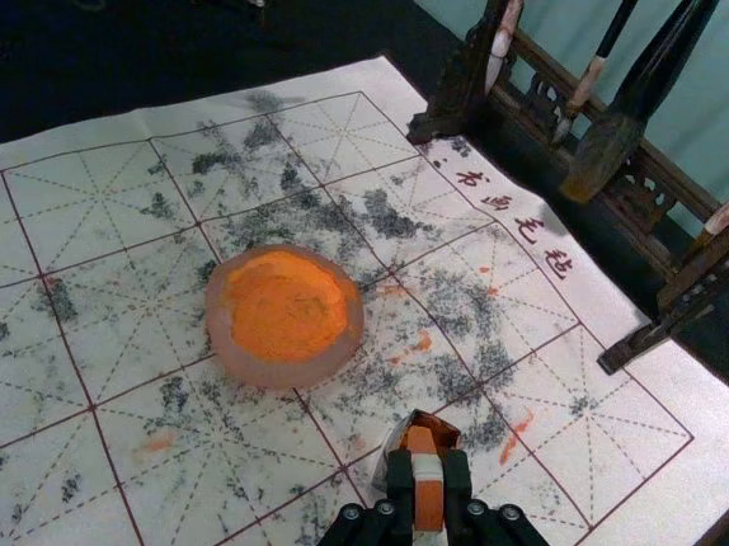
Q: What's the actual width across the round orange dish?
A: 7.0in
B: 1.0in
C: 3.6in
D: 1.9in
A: C: 3.6in
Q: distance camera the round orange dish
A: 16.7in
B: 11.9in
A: B: 11.9in
